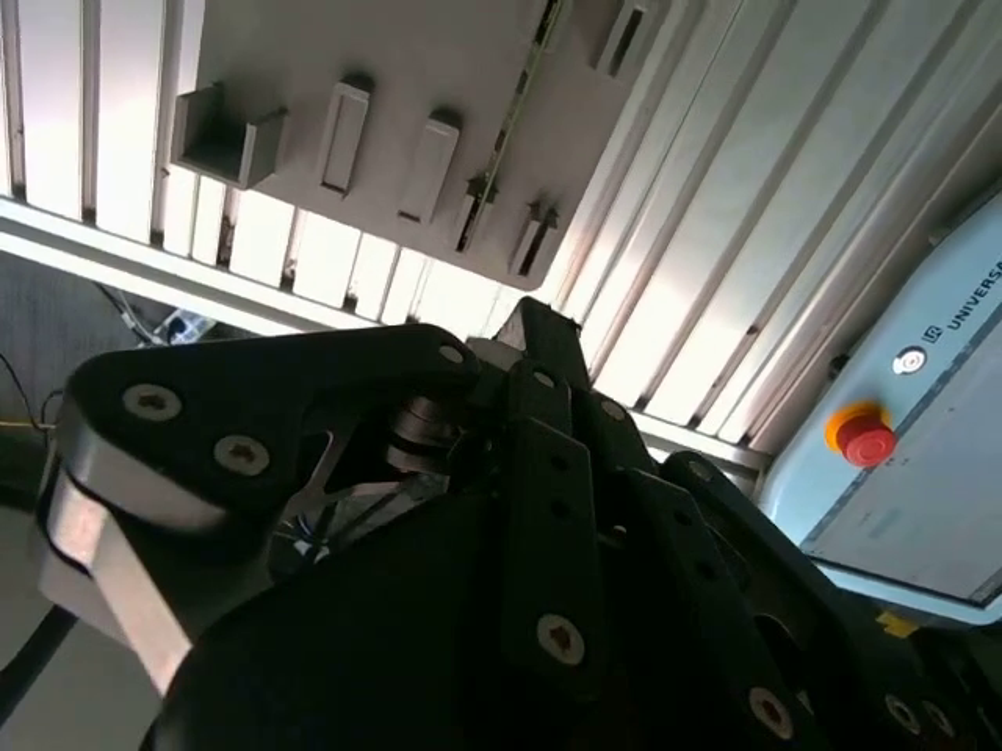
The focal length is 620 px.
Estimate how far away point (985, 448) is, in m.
0.380
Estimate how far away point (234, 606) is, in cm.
6.8
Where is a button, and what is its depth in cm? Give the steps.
Pixel: (865, 438)
Opposite edges: (850, 420), (882, 462)
Span in the image = √((882 - 850)² + (462 - 420)²) = 53 px
Physical span ≈ 3.0 cm
Distance from the camera = focal length × physical span / span in the image = 620 × 3.0 / 53 = 35.1 cm
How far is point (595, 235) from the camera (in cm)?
35.5
